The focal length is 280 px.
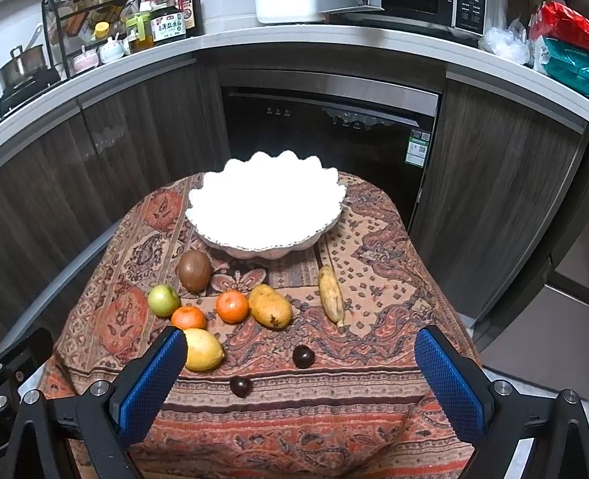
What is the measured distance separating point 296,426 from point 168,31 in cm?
93.9

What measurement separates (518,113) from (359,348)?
1.708ft

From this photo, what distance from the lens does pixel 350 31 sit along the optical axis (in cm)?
43.7

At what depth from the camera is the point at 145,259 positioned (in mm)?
476

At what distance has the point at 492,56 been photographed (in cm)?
32.0

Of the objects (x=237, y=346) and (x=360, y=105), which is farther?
(x=360, y=105)

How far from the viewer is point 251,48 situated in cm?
59.4

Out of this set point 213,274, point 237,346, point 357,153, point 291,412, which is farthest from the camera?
point 357,153

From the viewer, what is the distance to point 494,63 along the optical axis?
0.327 meters

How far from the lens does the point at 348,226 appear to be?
0.514 metres

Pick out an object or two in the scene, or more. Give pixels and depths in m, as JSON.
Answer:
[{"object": "built-in dishwasher", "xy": [329, 132], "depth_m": 0.656}, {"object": "small banana", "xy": [331, 295], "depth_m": 0.382}, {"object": "white scalloped bowl", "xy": [267, 205], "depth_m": 0.560}]

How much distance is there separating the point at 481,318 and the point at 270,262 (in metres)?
0.735

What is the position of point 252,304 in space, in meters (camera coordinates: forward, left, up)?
(0.374, 0.057, -0.088)

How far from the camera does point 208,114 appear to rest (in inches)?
30.94

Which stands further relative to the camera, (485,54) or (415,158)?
(415,158)

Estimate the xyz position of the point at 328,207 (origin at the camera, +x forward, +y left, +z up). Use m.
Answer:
(0.504, -0.061, 0.057)

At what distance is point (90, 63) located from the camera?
574 millimetres

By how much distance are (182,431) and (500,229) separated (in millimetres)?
738
